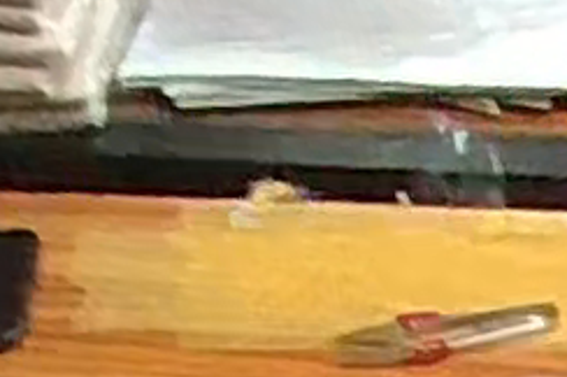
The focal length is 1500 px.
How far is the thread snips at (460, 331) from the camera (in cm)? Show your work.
Edge pixels: (334, 348), (558, 322)
Real size ≈ 10.4 cm
Apparent size = √((558 − 334)² + (348 − 322)²) = 226 px
Depth = focal length × real size ÷ apparent size = 1500 × 10.4 ÷ 226 = 69.0 cm
